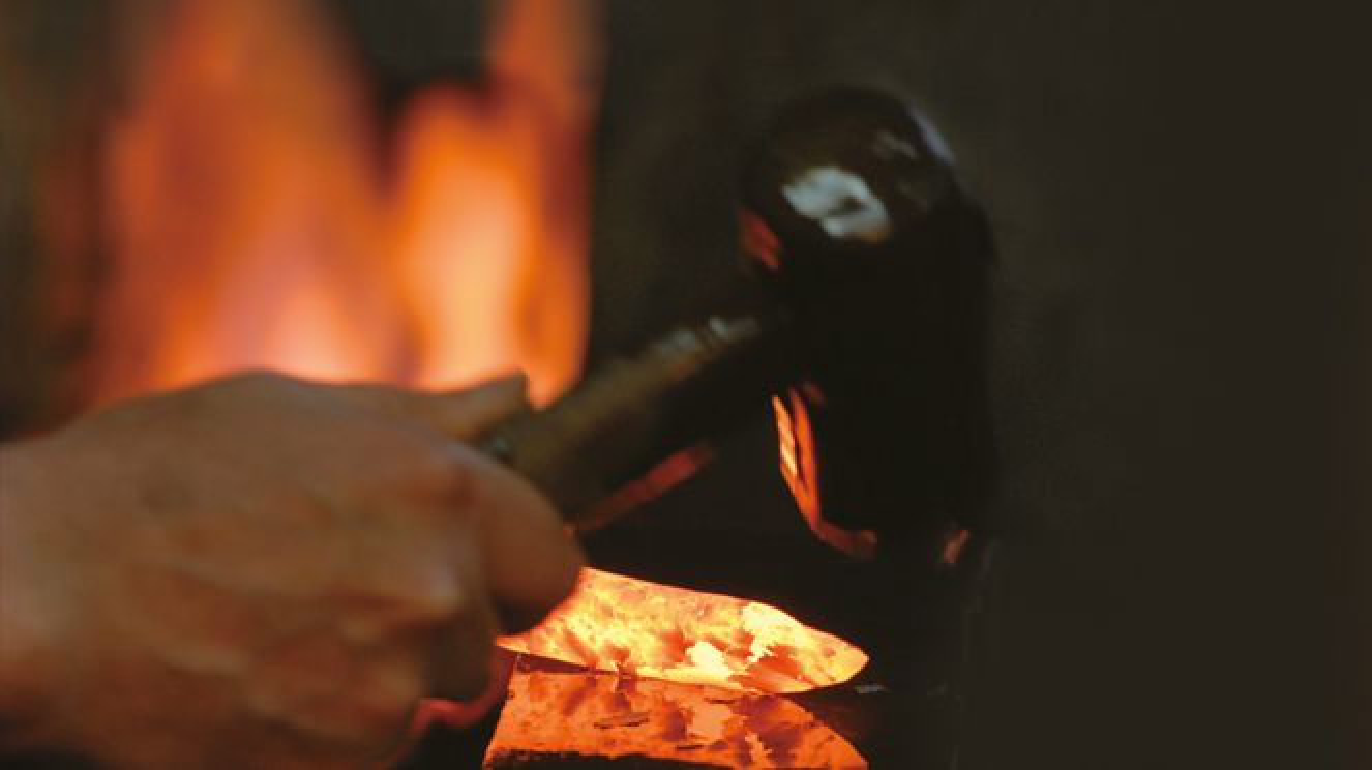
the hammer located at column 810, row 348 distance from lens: 66.0 centimeters
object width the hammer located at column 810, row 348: 12.2 centimeters
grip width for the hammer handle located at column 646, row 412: 3.6 centimeters
